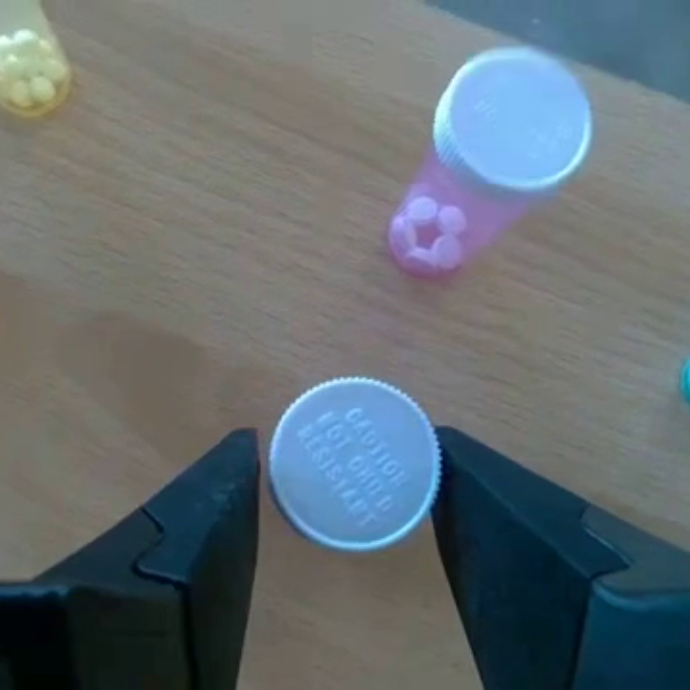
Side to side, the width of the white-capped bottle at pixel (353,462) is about 1 in.
